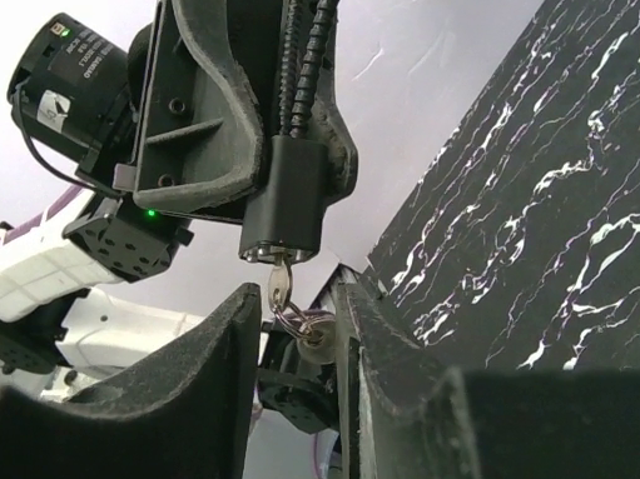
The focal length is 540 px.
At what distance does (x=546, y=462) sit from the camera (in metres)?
0.030

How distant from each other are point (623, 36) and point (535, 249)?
23.8 centimetres

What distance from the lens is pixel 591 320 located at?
1.292 feet

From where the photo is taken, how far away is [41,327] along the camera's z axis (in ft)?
1.616

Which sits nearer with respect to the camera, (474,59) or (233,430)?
(233,430)

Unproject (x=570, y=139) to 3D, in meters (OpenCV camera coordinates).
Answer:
(0.242, -0.097, 0.519)

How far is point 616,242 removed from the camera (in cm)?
41.0

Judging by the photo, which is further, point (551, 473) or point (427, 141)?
point (427, 141)

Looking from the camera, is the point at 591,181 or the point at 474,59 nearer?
the point at 591,181

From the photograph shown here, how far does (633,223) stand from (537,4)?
1.444ft

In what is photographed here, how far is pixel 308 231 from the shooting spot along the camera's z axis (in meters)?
0.144

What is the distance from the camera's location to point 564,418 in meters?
0.032

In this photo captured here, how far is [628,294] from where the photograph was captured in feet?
1.242

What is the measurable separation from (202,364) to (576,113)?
53.9cm

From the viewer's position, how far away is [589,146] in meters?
0.490

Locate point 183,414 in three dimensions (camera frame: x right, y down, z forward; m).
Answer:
(-0.017, 0.021, 0.067)

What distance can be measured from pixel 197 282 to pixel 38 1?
0.417 metres

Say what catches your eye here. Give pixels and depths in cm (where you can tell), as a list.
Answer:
- black cable lock (284, 205)
- inserted key (278, 289): 15.2 cm
